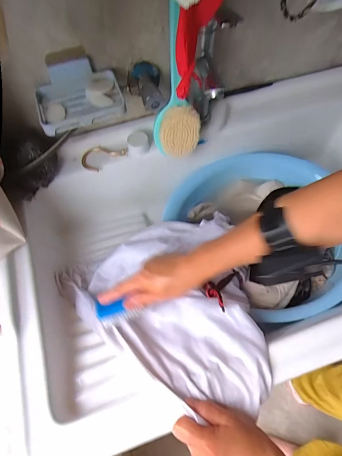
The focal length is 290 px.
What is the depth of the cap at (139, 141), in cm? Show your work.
Edge pixels: (138, 130), (138, 155)
Actual span: about 4.9 cm
Span in pixels = 155 - 130 = 25 px
Depth = focal length * actual span / span in pixels = 290 * 4.9 / 25 = 56.8 cm
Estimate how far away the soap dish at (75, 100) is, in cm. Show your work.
Edge pixels: (36, 105), (117, 82)
Actual span: about 12.7 cm
Span in pixels = sqrt((117 - 36)^2 + (105 - 82)^2) = 84 px
Depth = focal length * actual span / span in pixels = 290 * 12.7 / 84 = 43.8 cm
